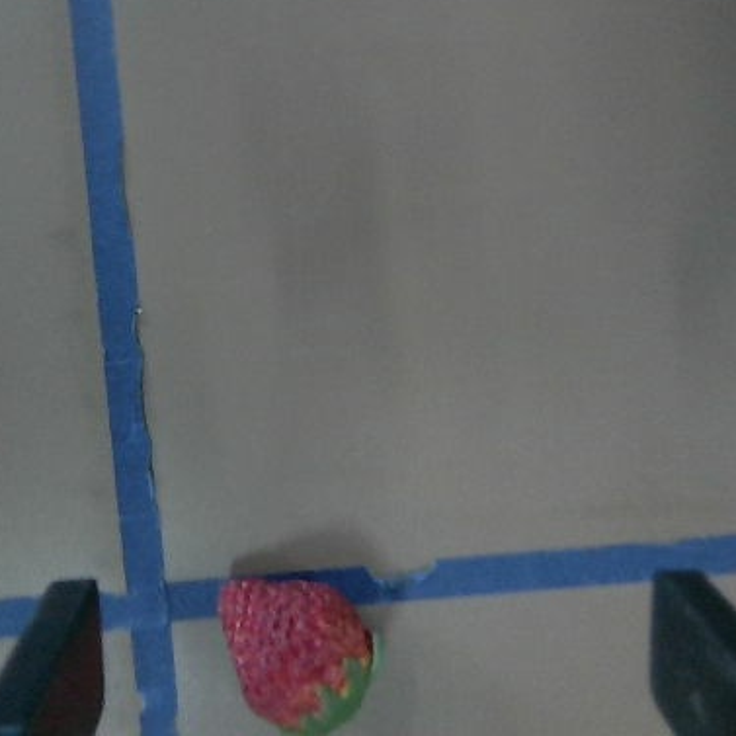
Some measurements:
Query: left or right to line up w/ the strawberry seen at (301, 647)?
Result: From what I can see, left.
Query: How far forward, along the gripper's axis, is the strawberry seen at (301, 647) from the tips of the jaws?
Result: 0.03 m in the pointing direction.
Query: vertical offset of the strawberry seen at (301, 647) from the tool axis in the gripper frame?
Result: You'd move 0.03 m down.
